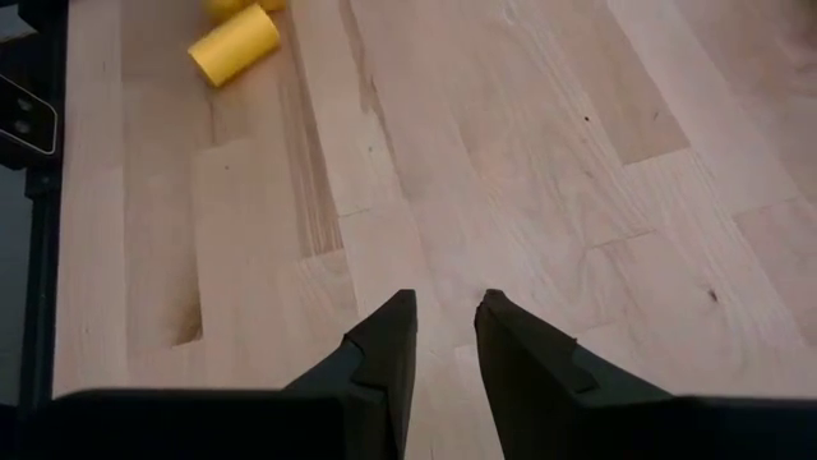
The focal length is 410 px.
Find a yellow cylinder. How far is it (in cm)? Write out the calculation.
Pixel: (245, 37)
Opposite edges: (201, 68), (270, 20)
Apparent span = √((270 - 201)² + (68 - 20)²) = 84 px
Real span ≈ 6.0 cm
Depth = focal length · real span / apparent span = 410 · 6.0 / 84 = 29.3 cm
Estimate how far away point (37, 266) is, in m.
0.267
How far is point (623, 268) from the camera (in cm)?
24.4
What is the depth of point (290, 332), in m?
0.243
